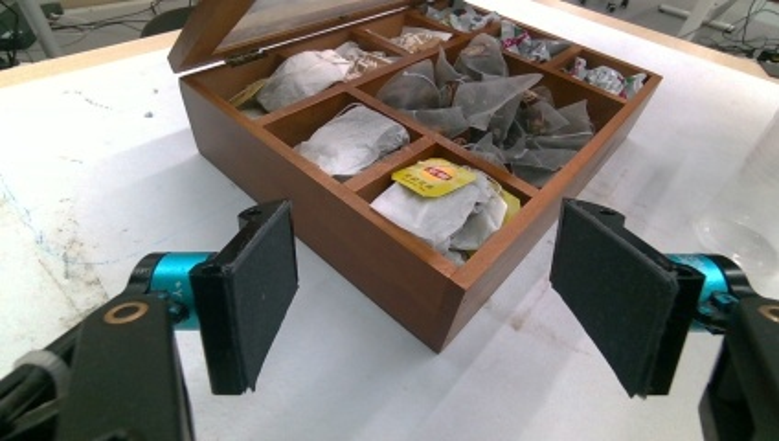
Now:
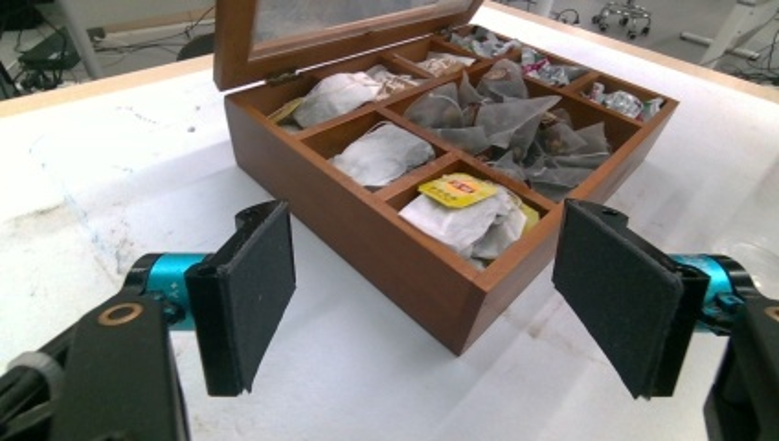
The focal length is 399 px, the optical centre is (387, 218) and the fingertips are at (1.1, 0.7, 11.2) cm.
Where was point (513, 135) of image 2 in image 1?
[493, 116]
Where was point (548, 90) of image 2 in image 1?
[529, 67]
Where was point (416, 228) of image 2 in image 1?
[388, 221]
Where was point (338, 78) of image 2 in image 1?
[306, 56]
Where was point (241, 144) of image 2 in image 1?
[201, 130]
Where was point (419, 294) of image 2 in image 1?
[395, 291]
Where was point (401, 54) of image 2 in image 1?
[374, 29]
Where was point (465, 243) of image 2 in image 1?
[442, 236]
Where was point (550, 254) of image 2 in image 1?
[532, 242]
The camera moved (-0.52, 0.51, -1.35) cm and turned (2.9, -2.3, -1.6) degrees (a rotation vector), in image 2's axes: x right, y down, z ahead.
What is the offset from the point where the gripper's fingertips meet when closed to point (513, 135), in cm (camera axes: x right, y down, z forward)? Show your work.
Same point in image 1: (493, 116)
Lens distortion: small
With the camera's turn undone = (493, 116) rotated by (-2.9, 2.3, 1.6) degrees = (512, 139)
Parallax in y = 139 - 135 = 4 px, too small to triangulate
Depth by eye ~ 23.6 cm
Right of the camera = (x - centre x) * depth / focal length = (513 - 387) * 23.6 / 399 = 7.5 cm
Down from the camera = (y - centre y) * depth / focal length = (135 - 218) * 23.6 / 399 = -4.9 cm
Offset = (right, down, depth) - fingertips = (7.5, -4.9, 23.6) - (1.1, 0.7, 11.2) = (6.4, -5.6, 12.4) cm
If I closed now, would that point be between the fingertips? no
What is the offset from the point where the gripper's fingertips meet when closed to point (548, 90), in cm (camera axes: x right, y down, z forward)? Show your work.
Same point in image 1: (529, 67)
Lens distortion: small
With the camera's turn undone = (529, 67) rotated by (-2.9, 2.3, 1.6) degrees = (549, 92)
Parallax in y = 92 - 90 = 2 px, too small to triangulate
Depth by eye ~ 29.0 cm
Right of the camera = (x - centre x) * depth / focal length = (548 - 387) * 29.0 / 399 = 11.7 cm
Down from the camera = (y - centre y) * depth / focal length = (90 - 218) * 29.0 / 399 = -9.3 cm
Offset = (right, down, depth) - fingertips = (11.7, -9.3, 29.0) - (1.1, 0.7, 11.2) = (10.6, -10.0, 17.8) cm
If I closed now, would that point be between the fingertips? no
